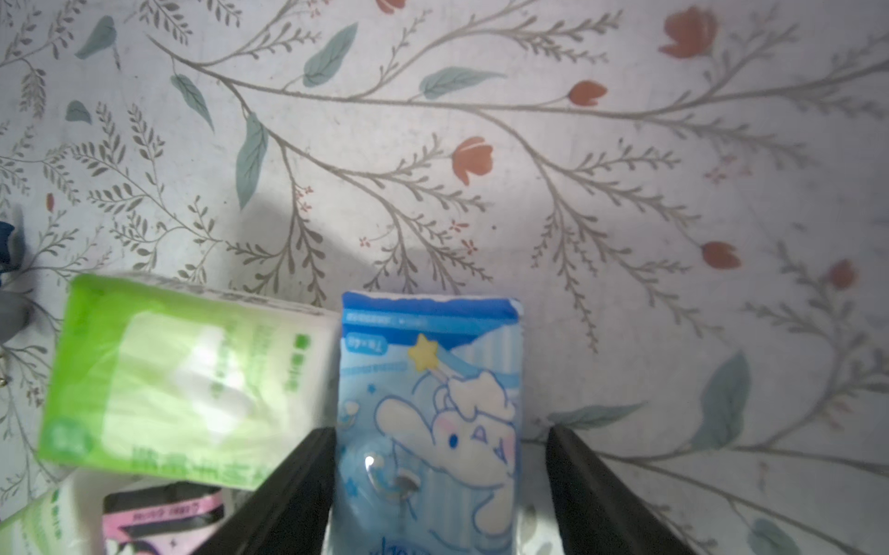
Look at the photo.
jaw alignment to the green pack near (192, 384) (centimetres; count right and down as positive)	-7.6, -1.7
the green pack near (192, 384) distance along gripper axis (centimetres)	0.7
